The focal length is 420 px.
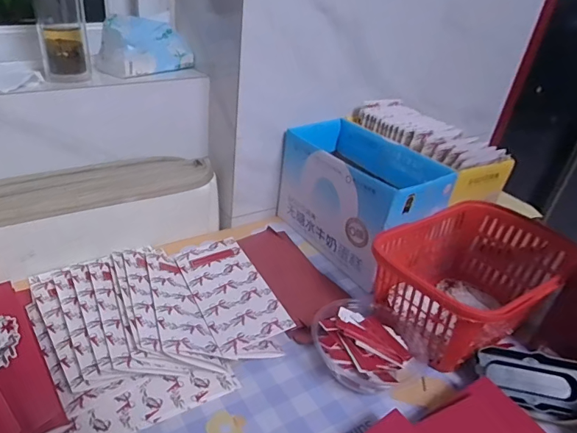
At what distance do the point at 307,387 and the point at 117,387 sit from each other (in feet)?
0.65

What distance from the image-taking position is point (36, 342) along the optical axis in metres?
0.41

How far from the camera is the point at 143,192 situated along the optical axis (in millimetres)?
557

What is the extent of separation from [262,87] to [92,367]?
425mm

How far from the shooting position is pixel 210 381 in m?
0.43

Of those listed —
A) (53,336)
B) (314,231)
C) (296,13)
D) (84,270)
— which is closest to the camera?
(53,336)

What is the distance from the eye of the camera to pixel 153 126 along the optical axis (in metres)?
0.64

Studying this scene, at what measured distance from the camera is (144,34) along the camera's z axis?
1.957 ft

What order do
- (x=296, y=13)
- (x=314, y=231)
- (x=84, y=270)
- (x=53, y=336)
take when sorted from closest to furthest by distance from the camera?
(x=53, y=336) → (x=84, y=270) → (x=296, y=13) → (x=314, y=231)

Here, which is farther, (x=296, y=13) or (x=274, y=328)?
(x=296, y=13)

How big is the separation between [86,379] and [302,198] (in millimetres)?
401

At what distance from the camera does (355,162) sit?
0.68m

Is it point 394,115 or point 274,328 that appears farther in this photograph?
point 394,115

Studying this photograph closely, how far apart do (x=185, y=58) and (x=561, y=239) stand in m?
0.56

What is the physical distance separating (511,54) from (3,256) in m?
1.11

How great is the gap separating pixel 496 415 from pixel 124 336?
35.9cm

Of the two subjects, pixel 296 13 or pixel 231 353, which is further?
pixel 296 13

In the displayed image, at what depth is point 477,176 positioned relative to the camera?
597mm

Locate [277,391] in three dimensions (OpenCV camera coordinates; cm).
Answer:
(-1.5, 18.2, 44.2)

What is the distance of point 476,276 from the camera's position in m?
0.64

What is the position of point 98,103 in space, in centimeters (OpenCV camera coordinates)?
(-28.2, -16.8, 57.4)

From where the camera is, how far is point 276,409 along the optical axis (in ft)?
1.39

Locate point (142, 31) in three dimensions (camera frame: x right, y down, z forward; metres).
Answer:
(-0.222, -0.281, 0.595)
